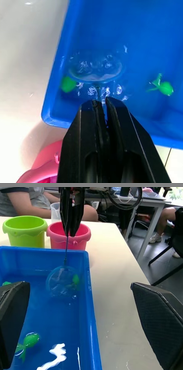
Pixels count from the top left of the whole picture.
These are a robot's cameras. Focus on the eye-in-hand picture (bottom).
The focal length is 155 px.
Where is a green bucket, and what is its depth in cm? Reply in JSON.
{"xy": [25, 230], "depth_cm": 38.4}
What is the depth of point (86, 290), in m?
0.238
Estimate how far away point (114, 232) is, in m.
0.664
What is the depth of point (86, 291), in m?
0.235
